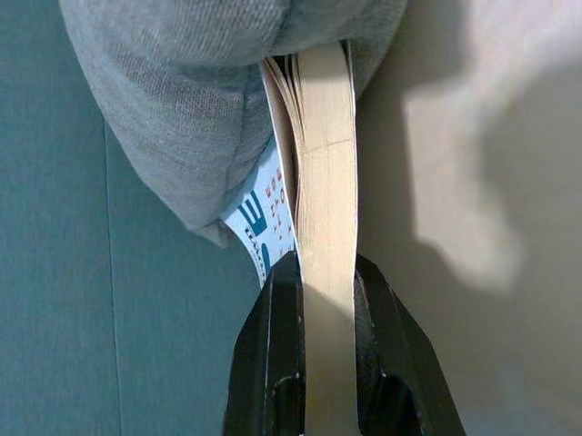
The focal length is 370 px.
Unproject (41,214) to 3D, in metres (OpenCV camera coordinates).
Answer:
(-0.180, -0.001, 0.271)

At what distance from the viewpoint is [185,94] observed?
0.098 meters

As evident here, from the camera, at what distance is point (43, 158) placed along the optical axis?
281mm

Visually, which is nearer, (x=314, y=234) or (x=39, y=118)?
(x=314, y=234)

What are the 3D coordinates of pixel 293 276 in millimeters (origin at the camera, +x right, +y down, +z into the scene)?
(0, 14, 86)

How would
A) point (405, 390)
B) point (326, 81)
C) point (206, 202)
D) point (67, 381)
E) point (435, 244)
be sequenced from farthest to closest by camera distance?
1. point (67, 381)
2. point (206, 202)
3. point (435, 244)
4. point (326, 81)
5. point (405, 390)

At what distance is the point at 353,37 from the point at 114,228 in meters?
0.258

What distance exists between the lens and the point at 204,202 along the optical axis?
0.191 meters

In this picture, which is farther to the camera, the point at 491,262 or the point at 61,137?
the point at 61,137

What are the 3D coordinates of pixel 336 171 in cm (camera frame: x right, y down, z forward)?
(1.0, -1.0, 8.6)

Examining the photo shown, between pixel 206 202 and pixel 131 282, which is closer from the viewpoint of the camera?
pixel 206 202

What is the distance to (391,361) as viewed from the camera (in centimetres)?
6.8

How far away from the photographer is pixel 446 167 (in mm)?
107

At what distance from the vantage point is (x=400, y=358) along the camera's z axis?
69 mm

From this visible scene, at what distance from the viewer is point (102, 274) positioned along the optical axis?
0.281m

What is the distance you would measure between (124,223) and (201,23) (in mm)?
258

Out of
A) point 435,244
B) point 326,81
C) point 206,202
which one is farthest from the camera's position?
point 206,202

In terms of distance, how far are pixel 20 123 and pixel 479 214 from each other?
316mm

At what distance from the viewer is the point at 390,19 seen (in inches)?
3.44

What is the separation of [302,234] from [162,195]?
0.127 metres

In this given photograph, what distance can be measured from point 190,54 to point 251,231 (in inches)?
4.91

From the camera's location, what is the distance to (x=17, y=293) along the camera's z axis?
0.845 ft

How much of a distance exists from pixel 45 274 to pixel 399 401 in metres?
0.276
